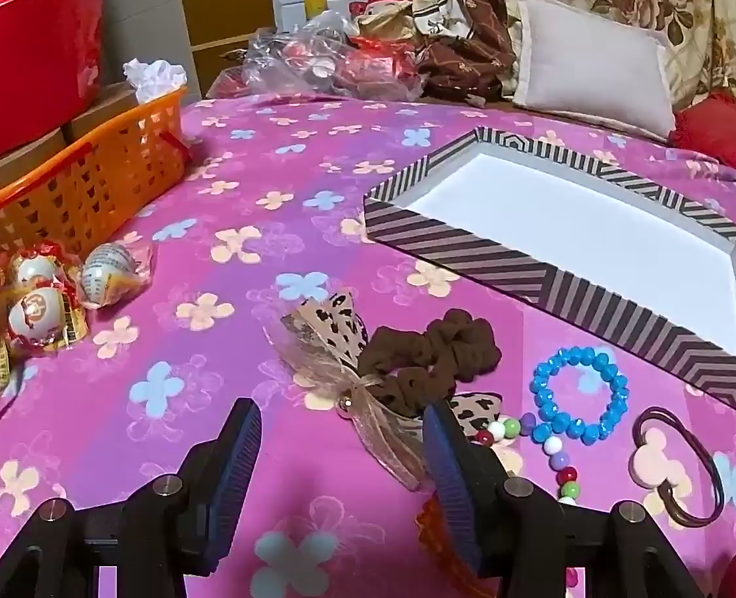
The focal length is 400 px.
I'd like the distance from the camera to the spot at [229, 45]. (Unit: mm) 1068
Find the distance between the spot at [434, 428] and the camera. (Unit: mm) 104
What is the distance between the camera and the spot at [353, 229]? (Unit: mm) 328
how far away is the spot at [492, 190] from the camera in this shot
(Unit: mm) 375
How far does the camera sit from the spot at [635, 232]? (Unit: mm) 321
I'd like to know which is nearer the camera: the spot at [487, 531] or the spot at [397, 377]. spot at [487, 531]
